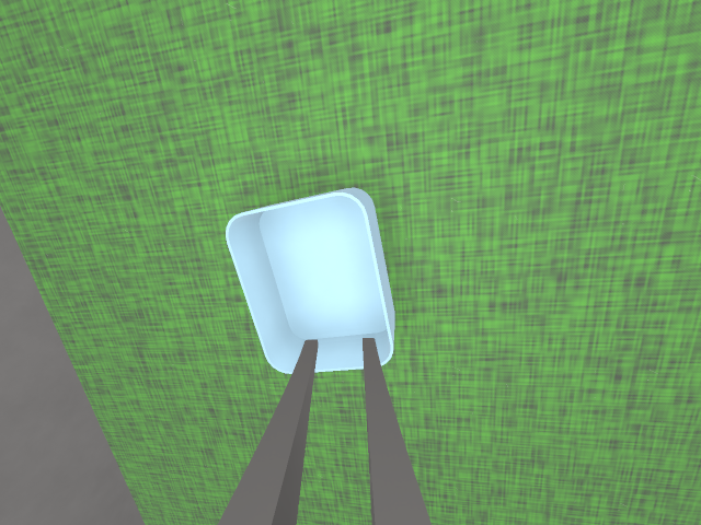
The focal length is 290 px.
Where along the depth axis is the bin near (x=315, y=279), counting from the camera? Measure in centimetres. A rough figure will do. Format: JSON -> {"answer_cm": 29}
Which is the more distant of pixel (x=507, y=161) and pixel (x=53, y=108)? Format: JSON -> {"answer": "pixel (x=53, y=108)"}
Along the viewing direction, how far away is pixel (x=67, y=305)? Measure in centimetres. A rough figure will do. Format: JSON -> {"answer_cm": 37}
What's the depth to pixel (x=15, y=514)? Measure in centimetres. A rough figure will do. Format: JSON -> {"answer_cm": 43}
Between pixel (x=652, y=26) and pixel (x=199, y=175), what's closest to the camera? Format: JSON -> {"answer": "pixel (x=652, y=26)"}
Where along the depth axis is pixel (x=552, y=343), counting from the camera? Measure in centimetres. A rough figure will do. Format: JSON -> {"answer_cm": 28}
